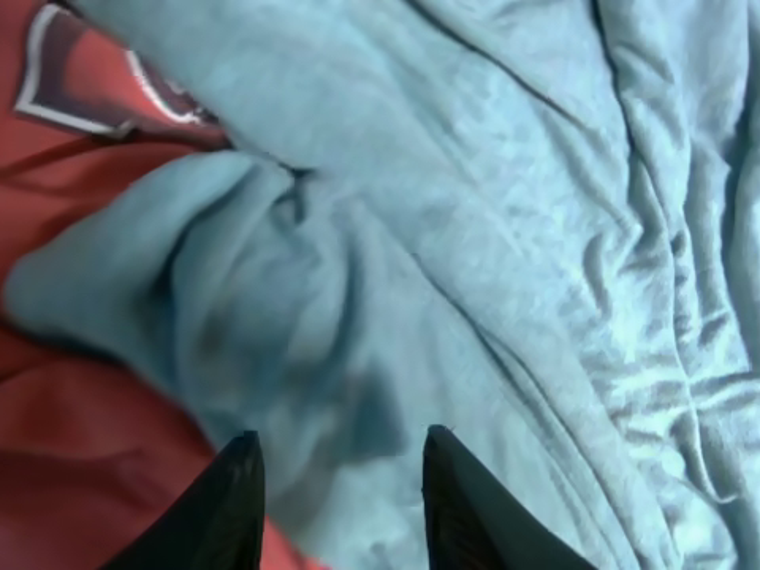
- the cloth at (x=491, y=246) above/below tool axis (wrist cam): up by 23 millimeters
- lateral move to align with the cloth at (x=491, y=246): right by 40 millimeters
- forward gap from the gripper tips along the approach axis to the cloth at (x=491, y=246): 58 millimeters
